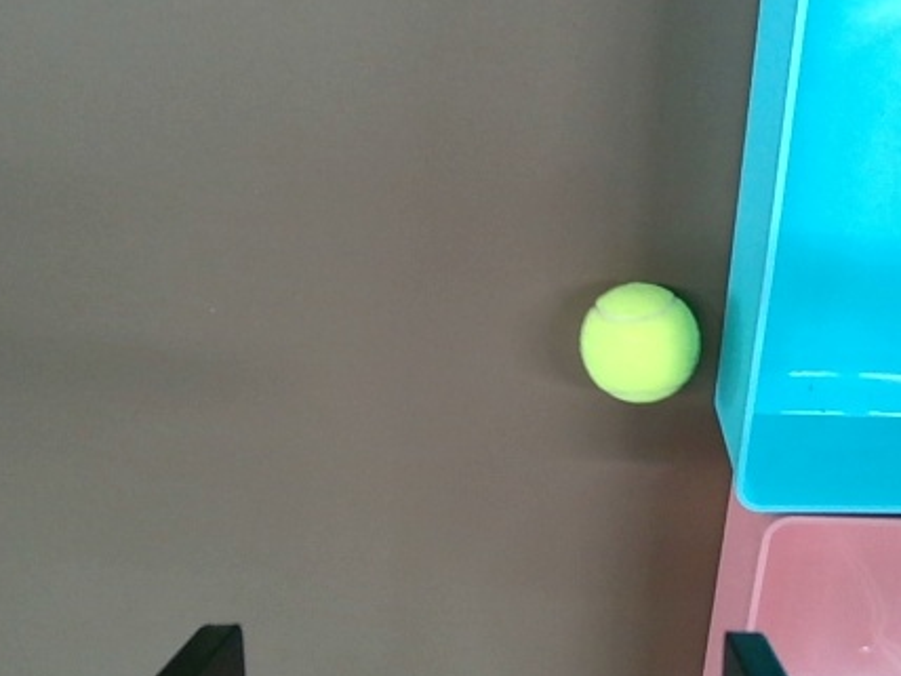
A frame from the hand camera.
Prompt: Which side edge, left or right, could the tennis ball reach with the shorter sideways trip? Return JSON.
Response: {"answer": "right"}

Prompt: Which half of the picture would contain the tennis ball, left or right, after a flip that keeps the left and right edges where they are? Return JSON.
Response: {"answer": "right"}

